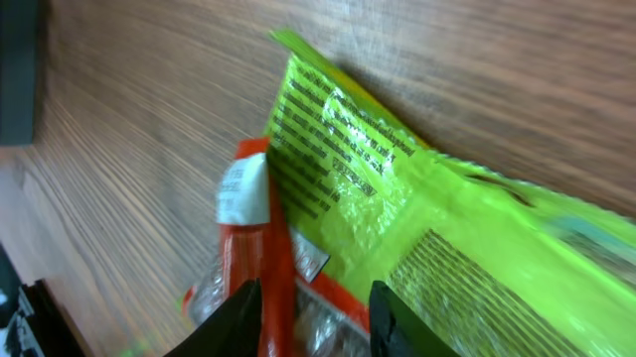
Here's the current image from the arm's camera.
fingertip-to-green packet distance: 2.2 inches
